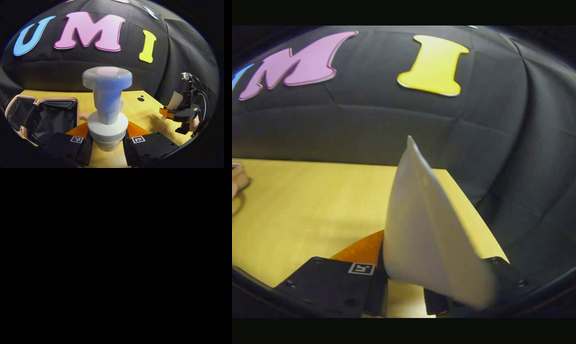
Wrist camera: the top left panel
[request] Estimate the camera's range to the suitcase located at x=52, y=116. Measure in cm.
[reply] 22.6 cm
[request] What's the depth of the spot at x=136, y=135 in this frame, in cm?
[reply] 7.3 cm
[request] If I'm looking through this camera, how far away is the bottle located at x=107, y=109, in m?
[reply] 0.063 m
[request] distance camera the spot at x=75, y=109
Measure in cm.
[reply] 31.2 cm
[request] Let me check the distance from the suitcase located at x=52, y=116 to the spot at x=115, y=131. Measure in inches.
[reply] 13.0 in
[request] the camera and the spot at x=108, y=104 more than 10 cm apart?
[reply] Nope
